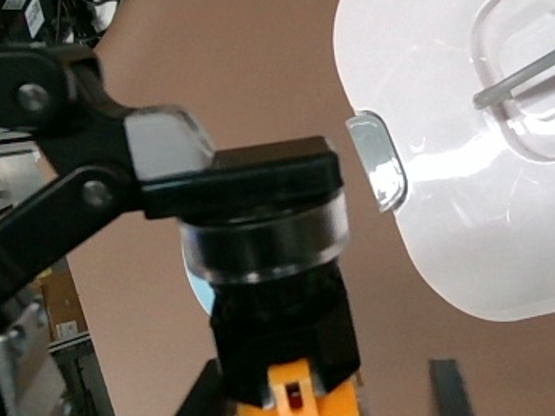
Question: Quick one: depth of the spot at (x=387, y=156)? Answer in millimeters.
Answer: About 386 millimeters.

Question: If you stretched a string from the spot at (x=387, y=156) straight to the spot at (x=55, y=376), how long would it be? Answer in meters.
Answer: About 0.283 meters.

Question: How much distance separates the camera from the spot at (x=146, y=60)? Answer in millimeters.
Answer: About 930 millimeters.

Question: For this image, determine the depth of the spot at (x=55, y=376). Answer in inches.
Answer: About 5.4 inches.

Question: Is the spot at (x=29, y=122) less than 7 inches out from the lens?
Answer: Yes.

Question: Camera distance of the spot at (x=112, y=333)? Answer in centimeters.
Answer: About 122.0 centimeters.

